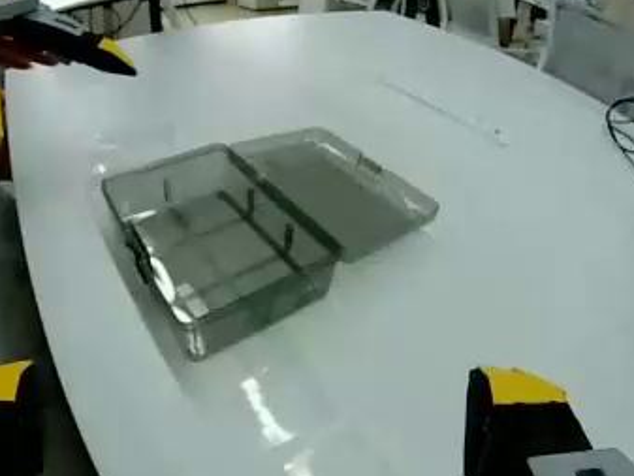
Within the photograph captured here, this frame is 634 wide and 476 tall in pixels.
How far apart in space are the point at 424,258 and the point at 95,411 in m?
0.266

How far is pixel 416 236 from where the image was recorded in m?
0.346

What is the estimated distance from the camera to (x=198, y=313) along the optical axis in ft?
0.840

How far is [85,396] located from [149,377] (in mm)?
42

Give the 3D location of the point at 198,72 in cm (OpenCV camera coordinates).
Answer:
(-18.9, -27.0, 59.0)

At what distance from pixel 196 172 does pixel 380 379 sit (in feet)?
0.734

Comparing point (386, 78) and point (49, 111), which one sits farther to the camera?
point (386, 78)

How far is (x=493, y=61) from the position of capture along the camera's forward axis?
87.6 centimetres

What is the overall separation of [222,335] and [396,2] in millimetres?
3767

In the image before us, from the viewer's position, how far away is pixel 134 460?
0.176 metres

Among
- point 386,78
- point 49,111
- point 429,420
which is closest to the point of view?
point 429,420

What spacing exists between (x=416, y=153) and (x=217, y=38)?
54.5 cm

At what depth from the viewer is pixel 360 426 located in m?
0.214

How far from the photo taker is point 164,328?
244 mm

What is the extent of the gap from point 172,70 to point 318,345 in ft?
1.778

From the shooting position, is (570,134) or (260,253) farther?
(570,134)

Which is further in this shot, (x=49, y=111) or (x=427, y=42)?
(x=427, y=42)

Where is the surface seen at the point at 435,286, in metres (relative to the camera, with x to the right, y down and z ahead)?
(0.093, 0.039, 0.302)

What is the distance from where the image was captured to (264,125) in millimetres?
466

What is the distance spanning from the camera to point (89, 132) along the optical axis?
16.44 inches

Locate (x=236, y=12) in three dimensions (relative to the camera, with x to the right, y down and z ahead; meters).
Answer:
(-0.895, -2.667, 4.107)

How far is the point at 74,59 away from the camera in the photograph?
29.0cm

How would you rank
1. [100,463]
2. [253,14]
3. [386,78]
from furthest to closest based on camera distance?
[253,14]
[386,78]
[100,463]
